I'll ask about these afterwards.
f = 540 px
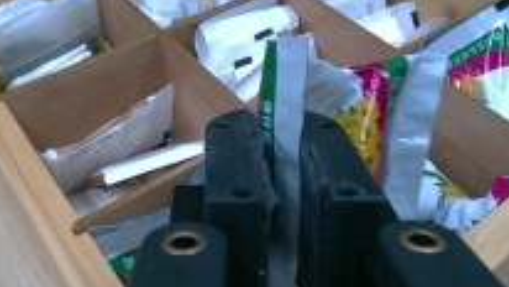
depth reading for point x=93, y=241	15.3 cm
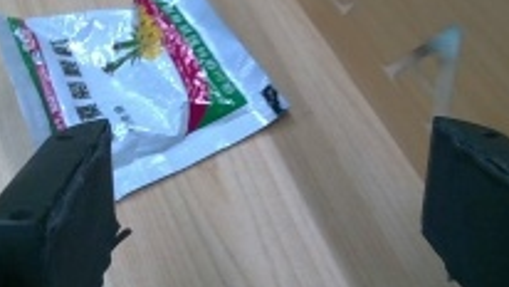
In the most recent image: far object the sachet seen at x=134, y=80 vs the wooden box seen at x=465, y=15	the sachet
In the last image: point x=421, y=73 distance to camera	15.1 cm
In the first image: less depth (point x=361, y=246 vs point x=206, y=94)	point x=361, y=246
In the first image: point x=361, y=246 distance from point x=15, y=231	20.6 cm
